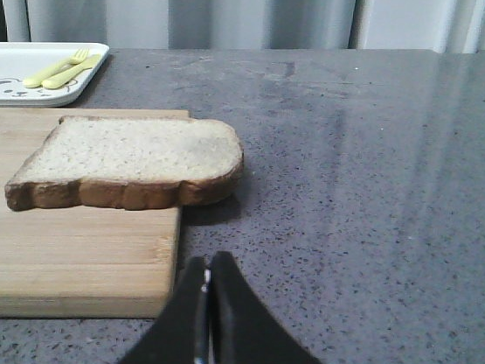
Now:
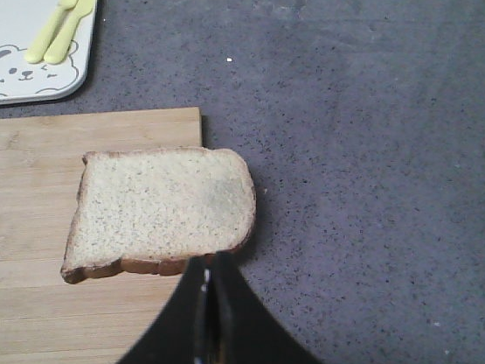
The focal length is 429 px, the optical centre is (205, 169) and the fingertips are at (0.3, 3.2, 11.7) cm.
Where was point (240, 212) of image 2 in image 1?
[224, 157]
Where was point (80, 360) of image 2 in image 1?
out of view
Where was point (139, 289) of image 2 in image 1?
[95, 218]
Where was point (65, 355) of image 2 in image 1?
out of view
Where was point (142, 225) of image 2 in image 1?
[111, 160]
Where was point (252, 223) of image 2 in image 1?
[237, 164]
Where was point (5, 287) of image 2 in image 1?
out of view
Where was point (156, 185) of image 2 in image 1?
[134, 137]
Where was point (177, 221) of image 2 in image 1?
[153, 159]
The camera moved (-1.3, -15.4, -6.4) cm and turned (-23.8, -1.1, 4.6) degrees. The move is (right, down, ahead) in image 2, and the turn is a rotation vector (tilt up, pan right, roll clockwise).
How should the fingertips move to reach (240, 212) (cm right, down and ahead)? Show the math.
In image 1: (224, 157)
Lens distortion: small
With the camera's turn undone = (224, 157) rotated by (23.8, 1.1, -4.6) degrees = (226, -37)
Disparity in y = -37 - 212 = -249 px
Pixels from centre = -37 - 169 = -206 px
Depth = (focal length · move down - pixels from centre · move ahead) / disparity = (429 · (-15.4) - (-206) · (-6.4)) / (-249) = (-6606.6 - 1318.4) / (-249) = -7925 / (-249) = 31.8 cm
Right of the camera = (x - centre x) · depth / focal length = (240 - 205) · 31.8 / 429 = 2.6 cm
Down from the camera = (y - centre y) · depth / focal length = (212 - 169) · 31.8 / 429 = 3.2 cm
From the fingertips = (right, down, depth) - fingertips = (2.6, 3.2, 31.8) - (0.3, 3.2, 11.7) = (2.3, 0.0, 20.1) cm
Would the fingertips close on that exact spot? no
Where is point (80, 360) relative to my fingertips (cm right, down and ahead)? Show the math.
In image 1: out of view, so can't triangulate
Estimated depth ≈ 27.7 cm
Right of the camera ≈ -8.0 cm
Down from the camera ≈ 12.2 cm
From the fingertips = (right, down, depth) - fingertips = (-8.0, 12.2, 27.7) - (0.3, 3.2, 11.7) = (-8.3, 9.0, 16.0) cm
Would the fingertips close on that exact spot? no
